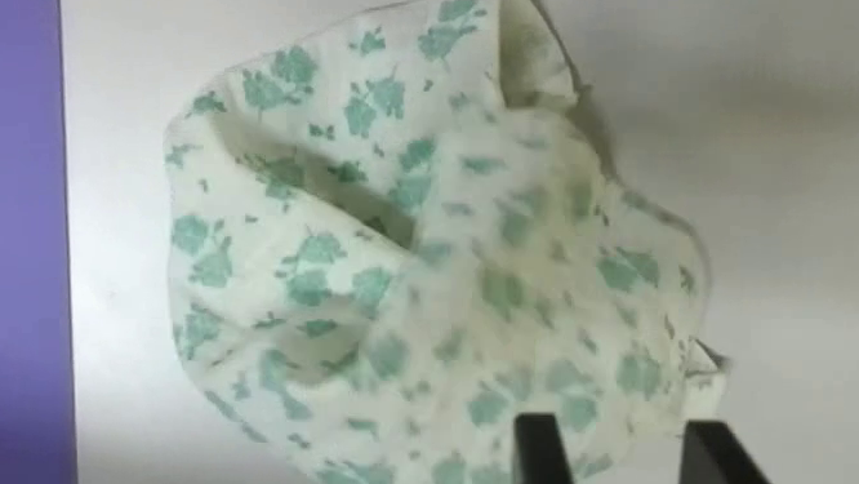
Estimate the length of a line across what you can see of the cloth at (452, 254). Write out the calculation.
Real span ≈ 16.8 cm
Edges: (184, 366), (619, 186)
Span in the image = √((619 - 184)² + (366 - 186)²) = 471 px
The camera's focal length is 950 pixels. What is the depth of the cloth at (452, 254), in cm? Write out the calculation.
Distance from the camera = focal length × real span / span in the image = 950 × 16.8 / 471 = 33.9 cm
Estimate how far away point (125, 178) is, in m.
0.324
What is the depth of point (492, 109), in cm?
32.4
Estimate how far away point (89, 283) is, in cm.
33.2
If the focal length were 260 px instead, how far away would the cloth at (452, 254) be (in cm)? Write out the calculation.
Distance from the camera = focal length × real span / span in the image = 260 × 16.8 / 471 = 9.3 cm
